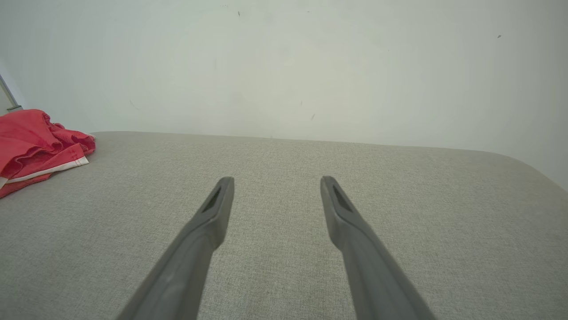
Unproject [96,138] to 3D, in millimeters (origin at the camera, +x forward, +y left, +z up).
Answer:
(486, 422, 47)

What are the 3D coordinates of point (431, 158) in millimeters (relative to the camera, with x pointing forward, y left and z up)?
(370, -259, 1)

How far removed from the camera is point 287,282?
19.2cm

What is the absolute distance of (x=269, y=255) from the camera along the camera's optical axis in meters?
0.212

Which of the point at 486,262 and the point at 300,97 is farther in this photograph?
the point at 300,97

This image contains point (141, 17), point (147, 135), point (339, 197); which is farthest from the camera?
point (141, 17)

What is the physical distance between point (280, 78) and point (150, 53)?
14.32 inches

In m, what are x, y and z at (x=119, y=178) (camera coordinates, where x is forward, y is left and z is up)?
(0.324, 0.246, -0.029)

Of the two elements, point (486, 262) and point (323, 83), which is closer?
point (486, 262)

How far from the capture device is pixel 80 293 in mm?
190

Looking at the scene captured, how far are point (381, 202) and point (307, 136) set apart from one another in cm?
36.2

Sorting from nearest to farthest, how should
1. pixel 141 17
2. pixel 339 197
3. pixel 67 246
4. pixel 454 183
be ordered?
pixel 339 197, pixel 67 246, pixel 454 183, pixel 141 17

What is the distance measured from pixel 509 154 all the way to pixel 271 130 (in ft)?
2.021

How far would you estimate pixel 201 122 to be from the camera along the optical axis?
0.657 m

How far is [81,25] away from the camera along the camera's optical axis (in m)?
0.579

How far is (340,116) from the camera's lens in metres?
0.563

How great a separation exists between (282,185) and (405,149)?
0.258 meters

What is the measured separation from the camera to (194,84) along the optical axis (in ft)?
1.969

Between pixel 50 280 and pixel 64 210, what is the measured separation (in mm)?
105

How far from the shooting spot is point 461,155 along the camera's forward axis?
1.262 ft

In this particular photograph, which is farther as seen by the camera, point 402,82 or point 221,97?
point 221,97

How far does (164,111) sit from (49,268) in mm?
536

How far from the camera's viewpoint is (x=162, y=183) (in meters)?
0.310
